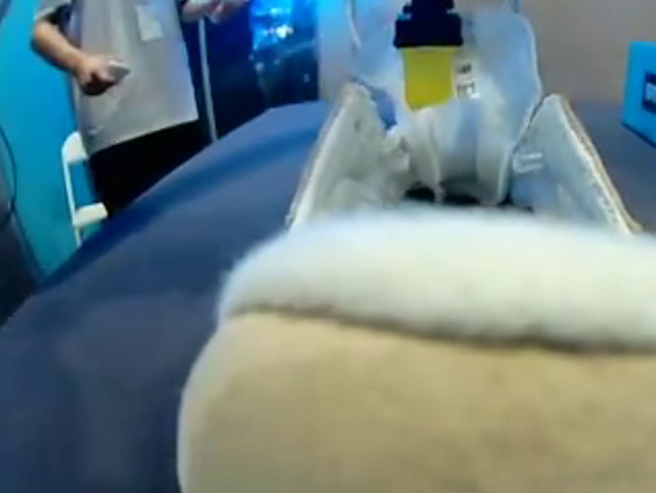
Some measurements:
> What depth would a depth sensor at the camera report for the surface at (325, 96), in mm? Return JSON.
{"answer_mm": 2127}
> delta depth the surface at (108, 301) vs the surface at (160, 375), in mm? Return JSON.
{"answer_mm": 84}
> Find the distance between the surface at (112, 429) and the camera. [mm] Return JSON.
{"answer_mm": 180}
